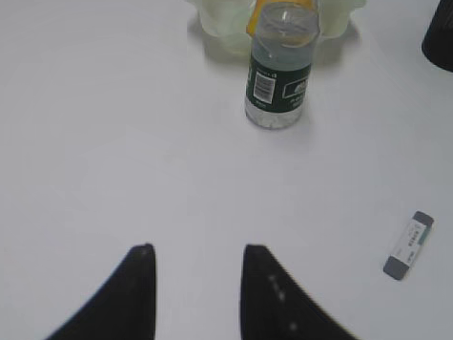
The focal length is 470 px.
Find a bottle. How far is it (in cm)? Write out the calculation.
Pixel: (287, 31)
Edges: (254, 33), (316, 39)
Size in pixels = √((316 - 254)² + (39 - 33)²) = 62 px
True size ≈ 5.3 cm
Distance = focal length · true size / size in pixels = 470 · 5.3 / 62 = 40.2 cm
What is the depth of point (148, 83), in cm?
52.5
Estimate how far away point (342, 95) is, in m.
0.508
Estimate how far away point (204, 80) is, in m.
0.527
